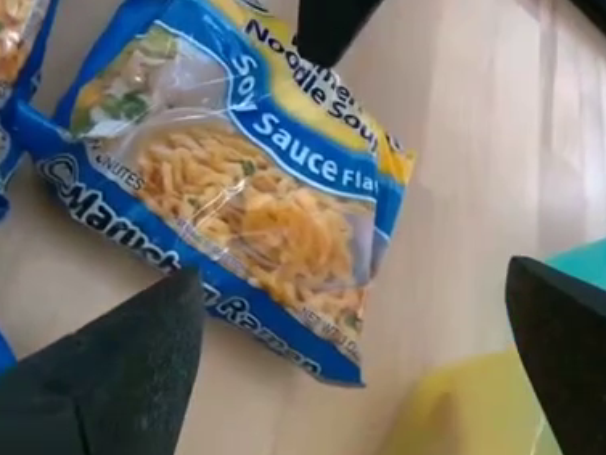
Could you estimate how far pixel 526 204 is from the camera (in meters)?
0.300

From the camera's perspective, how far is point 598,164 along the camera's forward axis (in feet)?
1.196

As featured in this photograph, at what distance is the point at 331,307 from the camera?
171mm

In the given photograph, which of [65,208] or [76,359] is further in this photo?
[65,208]

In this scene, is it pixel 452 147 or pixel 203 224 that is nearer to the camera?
pixel 203 224

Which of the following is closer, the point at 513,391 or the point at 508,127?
the point at 513,391

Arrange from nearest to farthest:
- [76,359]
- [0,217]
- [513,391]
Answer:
[76,359], [0,217], [513,391]

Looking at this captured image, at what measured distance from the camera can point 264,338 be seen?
16.9 cm

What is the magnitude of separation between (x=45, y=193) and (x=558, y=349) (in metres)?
0.140

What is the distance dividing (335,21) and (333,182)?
0.183ft

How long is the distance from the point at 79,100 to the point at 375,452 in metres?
0.159

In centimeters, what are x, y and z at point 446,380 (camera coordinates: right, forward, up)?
(5.9, 21.8, -6.3)

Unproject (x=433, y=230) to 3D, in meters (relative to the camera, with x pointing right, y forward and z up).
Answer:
(0.062, 0.249, -0.001)

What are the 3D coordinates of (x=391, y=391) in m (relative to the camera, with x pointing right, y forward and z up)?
(0.035, 0.211, -0.065)

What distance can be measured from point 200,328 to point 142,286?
0.069 meters

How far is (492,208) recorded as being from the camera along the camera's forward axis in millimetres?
281

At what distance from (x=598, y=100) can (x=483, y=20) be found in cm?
13.3

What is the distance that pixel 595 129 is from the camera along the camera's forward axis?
37.5 centimetres

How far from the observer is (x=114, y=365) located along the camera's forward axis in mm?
67

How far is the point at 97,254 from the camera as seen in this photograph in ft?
0.520

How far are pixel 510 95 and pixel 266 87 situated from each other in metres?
0.208

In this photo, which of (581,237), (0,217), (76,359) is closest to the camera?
(76,359)

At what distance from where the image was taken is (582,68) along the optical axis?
15.33 inches
